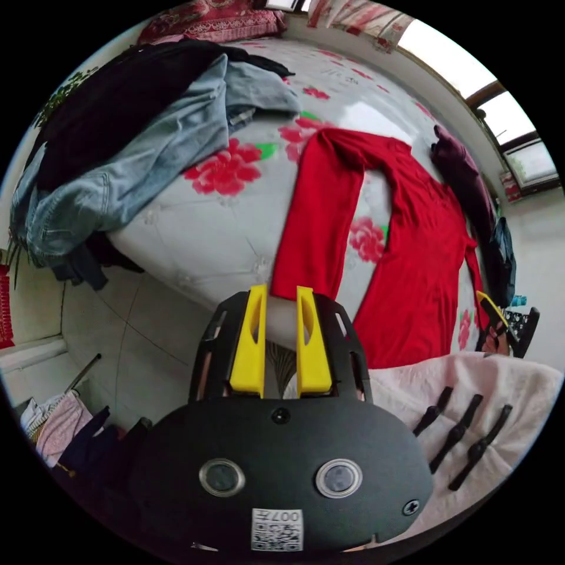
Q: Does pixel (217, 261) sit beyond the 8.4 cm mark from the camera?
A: yep
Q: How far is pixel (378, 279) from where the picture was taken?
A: I'd say 24.8 cm.
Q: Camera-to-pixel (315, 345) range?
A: About 7.8 cm from the camera.
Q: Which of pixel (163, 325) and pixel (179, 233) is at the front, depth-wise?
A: Going with pixel (179, 233).
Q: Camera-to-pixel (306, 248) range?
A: About 22.5 cm.
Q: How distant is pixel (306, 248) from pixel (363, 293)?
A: 11.5 cm
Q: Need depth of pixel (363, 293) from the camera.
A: The depth is 24.4 cm.
